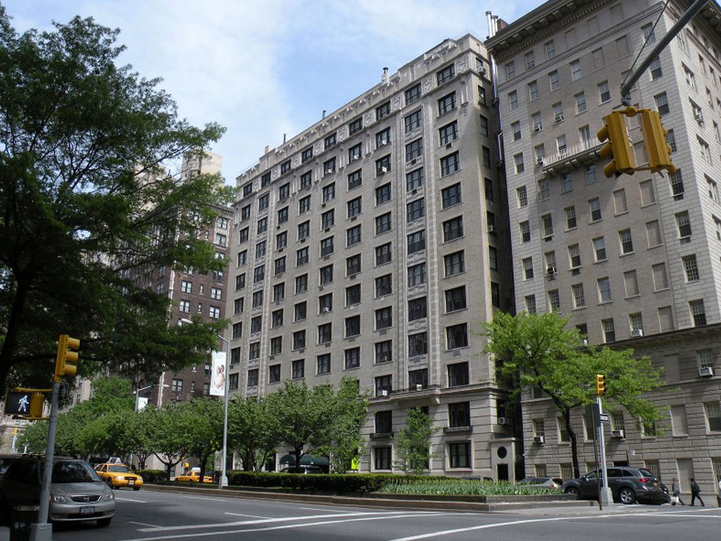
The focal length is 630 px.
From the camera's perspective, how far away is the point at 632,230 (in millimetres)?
43415

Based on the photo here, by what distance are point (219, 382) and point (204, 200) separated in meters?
28.1

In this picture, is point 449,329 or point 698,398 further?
point 449,329

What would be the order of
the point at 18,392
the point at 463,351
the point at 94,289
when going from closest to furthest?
the point at 18,392, the point at 94,289, the point at 463,351

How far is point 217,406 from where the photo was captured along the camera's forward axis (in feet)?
159

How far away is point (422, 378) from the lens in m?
52.0

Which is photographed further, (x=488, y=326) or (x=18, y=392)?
(x=488, y=326)

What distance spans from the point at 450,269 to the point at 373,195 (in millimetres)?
13262

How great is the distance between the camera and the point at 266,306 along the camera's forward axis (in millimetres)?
71201

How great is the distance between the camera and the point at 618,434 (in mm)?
40480

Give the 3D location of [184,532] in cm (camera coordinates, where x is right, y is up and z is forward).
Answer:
(-426, -635, 1537)

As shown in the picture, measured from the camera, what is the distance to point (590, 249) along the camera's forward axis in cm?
4526

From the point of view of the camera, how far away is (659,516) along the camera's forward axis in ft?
64.1

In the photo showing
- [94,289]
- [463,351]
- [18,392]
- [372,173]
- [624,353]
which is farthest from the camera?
[372,173]

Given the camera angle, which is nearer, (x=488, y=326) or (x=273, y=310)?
(x=488, y=326)

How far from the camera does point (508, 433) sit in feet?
155

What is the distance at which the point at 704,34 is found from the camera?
5025 centimetres

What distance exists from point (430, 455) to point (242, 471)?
47.7 feet

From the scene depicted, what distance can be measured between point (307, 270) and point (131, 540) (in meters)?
53.4

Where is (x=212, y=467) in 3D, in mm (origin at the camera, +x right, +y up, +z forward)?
(-14491, -19231, 62018)

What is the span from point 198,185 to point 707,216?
113ft

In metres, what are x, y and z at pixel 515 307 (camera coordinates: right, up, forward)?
(12.38, -2.98, 50.70)

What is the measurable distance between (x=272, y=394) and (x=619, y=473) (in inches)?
940
